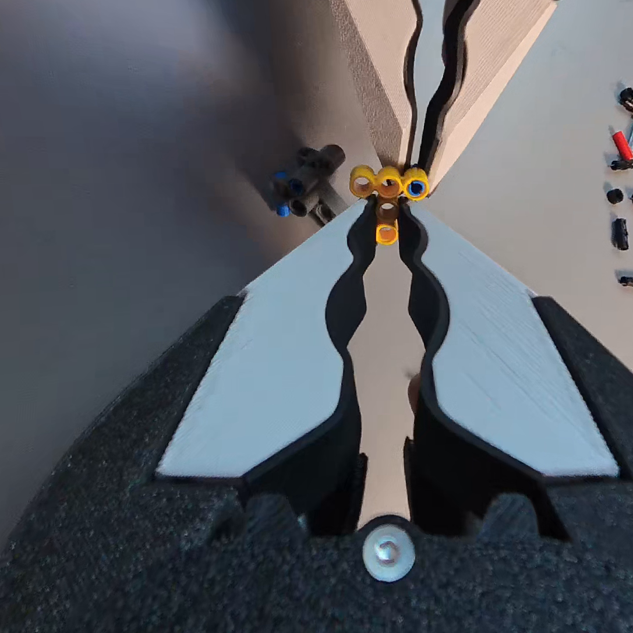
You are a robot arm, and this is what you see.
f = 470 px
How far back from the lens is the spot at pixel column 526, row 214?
0.197 m.
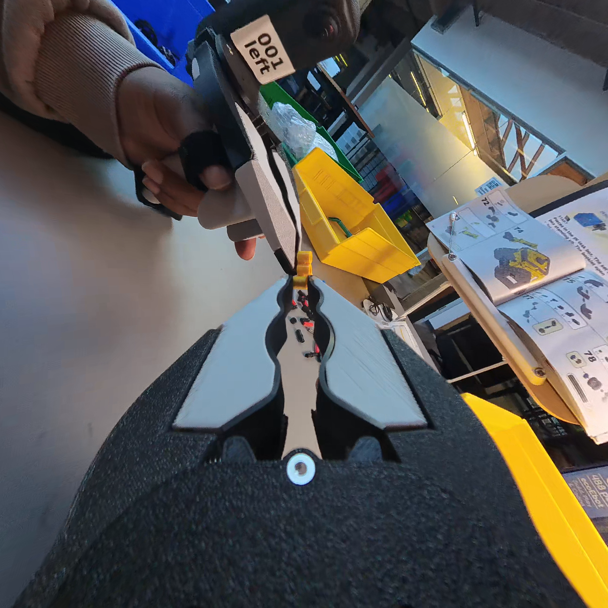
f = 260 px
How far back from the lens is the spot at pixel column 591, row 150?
2.895 m.
